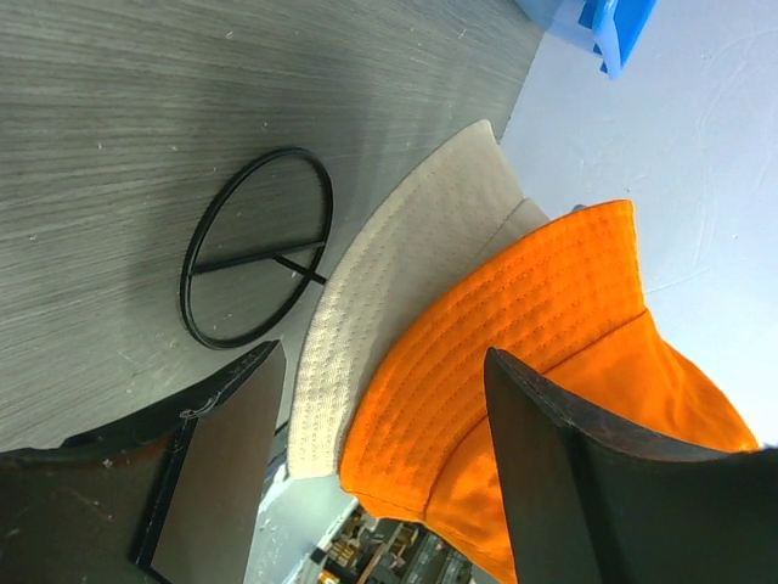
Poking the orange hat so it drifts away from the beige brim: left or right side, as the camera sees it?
left
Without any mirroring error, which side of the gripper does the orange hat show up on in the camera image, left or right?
right
